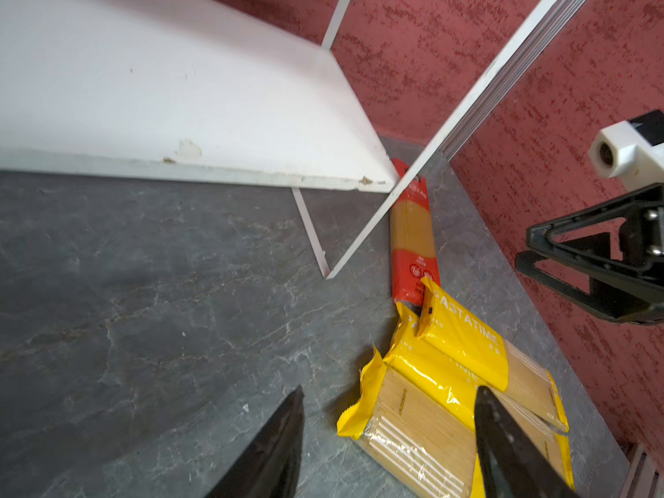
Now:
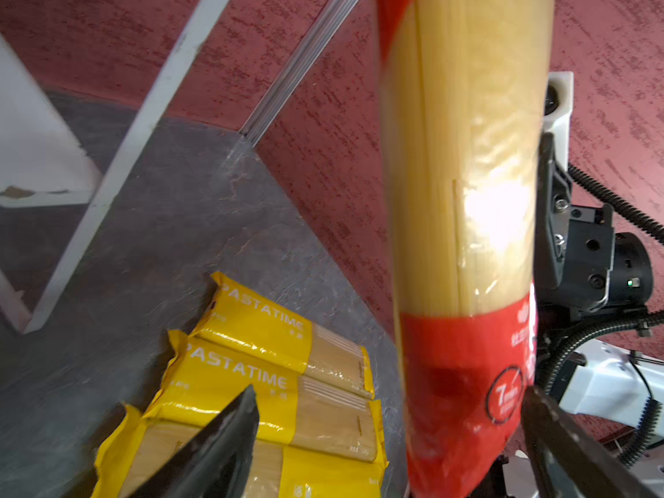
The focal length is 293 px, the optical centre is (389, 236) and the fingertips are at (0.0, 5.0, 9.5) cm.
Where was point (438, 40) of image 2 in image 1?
out of view
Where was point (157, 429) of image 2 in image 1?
[391, 373]
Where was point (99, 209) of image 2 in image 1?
[393, 198]
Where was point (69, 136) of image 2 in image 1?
[382, 148]
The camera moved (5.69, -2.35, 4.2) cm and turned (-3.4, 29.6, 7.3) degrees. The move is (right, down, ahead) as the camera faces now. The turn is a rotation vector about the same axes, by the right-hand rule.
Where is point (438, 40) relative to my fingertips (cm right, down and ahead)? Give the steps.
Match in image 1: out of view, so can't triangulate
Estimated depth ≈ 7.7 cm
Right of the camera ≈ 1.3 cm
Down from the camera ≈ -4.8 cm
From the fingertips = (right, down, depth) - fingertips = (1.3, -4.8, 7.7) - (0.0, 5.0, 9.5) = (1.3, -9.8, -1.8) cm
Between the fingers? no
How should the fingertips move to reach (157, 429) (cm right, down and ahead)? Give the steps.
Match in image 1: (391, 373)
Lens distortion: small
With the camera's turn undone = (391, 373) rotated by (3.4, -29.6, -7.3) degrees = (248, 377)
Parallax in x = 248 - 157 = 91 px
Pixels from centre = 248 - 389 = -141 px
Depth = (focal length * move right - pixels from centre * move ahead) / parallax = (293 * 5.69 - (-141) * 4.2) / 91 = (1667.17 - (-592.2)) / 91 = 2259.37 / 91 = 24.8 cm
Right of the camera ≈ -19.8 cm
Down from the camera ≈ 15.4 cm
From the fingertips = (right, down, depth) - fingertips = (-19.8, 15.4, 24.8) - (0.0, 5.0, 9.5) = (-19.8, 10.4, 15.3) cm
Between the fingers? no
